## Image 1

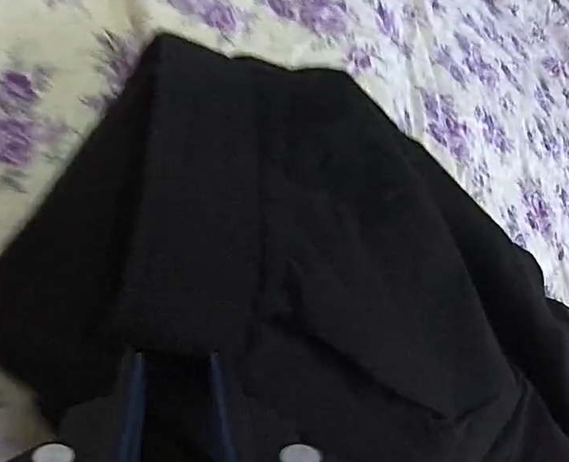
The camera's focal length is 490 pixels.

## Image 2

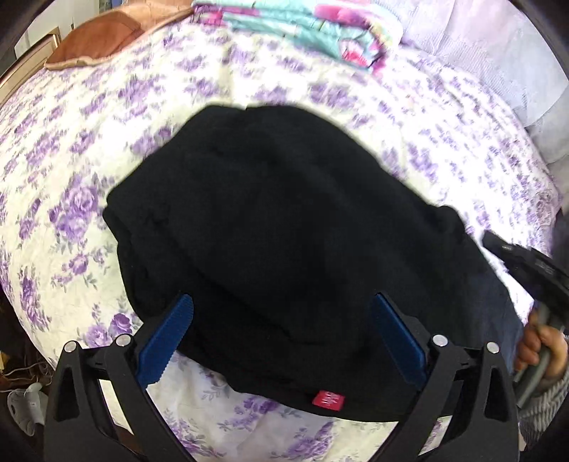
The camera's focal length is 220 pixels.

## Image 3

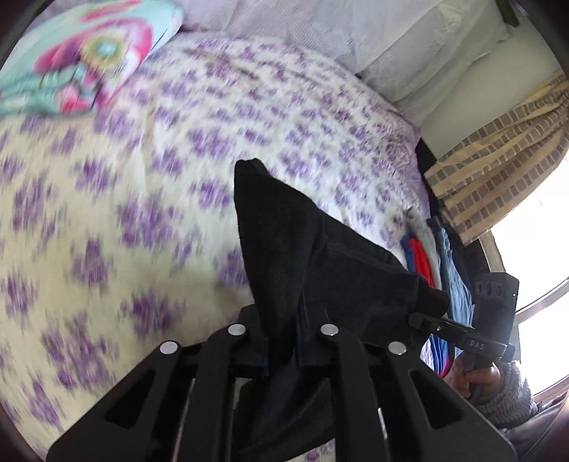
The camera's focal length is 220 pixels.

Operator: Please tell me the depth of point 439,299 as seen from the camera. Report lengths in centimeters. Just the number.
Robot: 19.1
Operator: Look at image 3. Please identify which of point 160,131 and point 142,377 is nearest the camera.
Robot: point 142,377
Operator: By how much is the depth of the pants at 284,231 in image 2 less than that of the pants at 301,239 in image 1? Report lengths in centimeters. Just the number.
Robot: 4.6
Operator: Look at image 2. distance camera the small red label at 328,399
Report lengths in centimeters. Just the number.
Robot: 9.9
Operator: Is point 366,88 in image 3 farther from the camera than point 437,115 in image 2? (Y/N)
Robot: Y
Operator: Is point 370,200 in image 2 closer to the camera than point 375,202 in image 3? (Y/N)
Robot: Y
